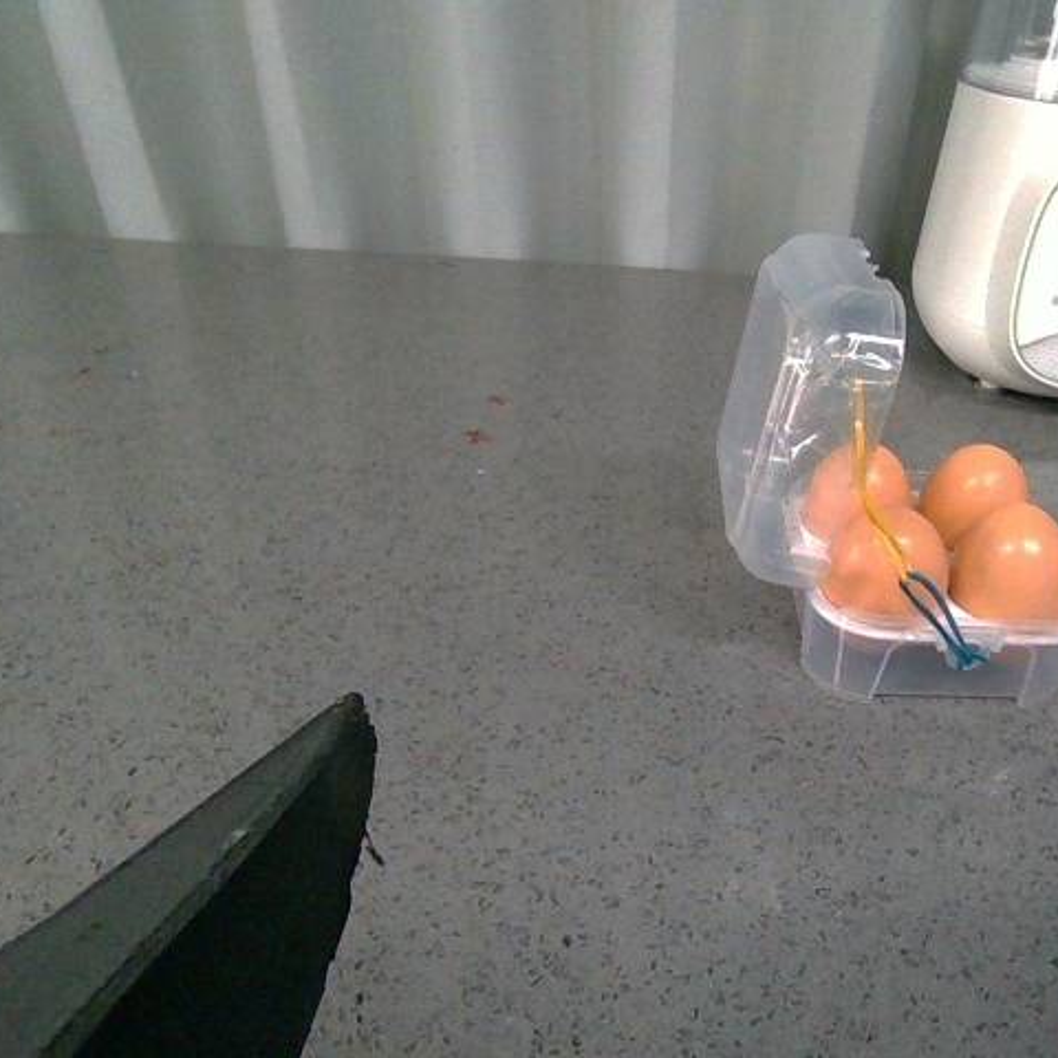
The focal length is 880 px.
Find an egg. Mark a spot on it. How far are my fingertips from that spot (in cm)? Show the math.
Where the fingertips would meet: pixel (730, 727), depth ≈ 10.2 cm
Egg: pixel (1015, 563), depth ≈ 29.2 cm
Forward = object depth − fingertip depth = 29.2 − 10.2 = 19.0 cm
Right of the fingertips ≈ 11.1 cm
Down from the fingertips ≈ -1.4 cm
Distance = √(forward² + right² + down²) = √(19.0² + 11.1² + (-1.4)²) = 22.0 cm
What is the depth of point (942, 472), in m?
0.342
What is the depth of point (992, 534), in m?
0.301
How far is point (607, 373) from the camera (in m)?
0.551
